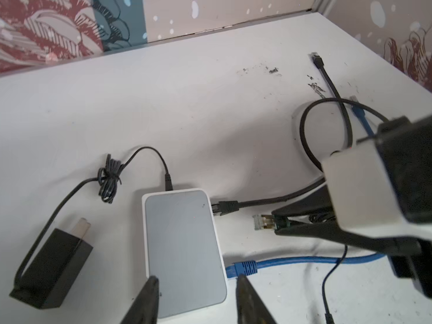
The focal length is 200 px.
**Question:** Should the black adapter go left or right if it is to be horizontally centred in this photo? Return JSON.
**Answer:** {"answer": "right"}

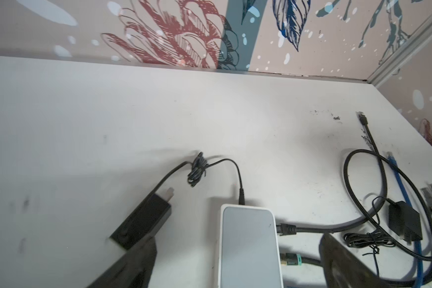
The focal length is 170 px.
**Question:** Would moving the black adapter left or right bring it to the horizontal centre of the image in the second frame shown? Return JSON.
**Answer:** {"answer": "left"}

